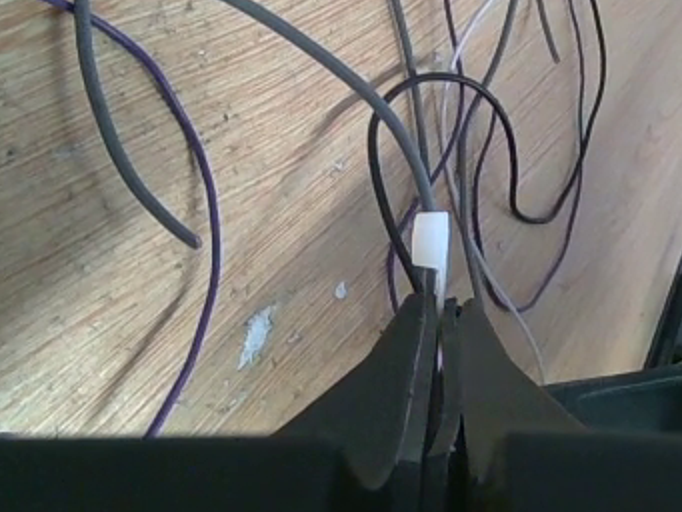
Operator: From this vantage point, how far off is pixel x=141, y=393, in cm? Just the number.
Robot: 17.1
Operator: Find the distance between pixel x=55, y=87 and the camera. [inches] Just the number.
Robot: 6.0
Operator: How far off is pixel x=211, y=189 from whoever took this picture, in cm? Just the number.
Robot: 17.9
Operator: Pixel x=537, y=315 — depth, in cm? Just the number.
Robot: 34.6
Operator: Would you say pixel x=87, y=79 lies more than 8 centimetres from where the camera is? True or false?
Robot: True.
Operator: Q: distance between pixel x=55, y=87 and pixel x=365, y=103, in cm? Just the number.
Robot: 10.2
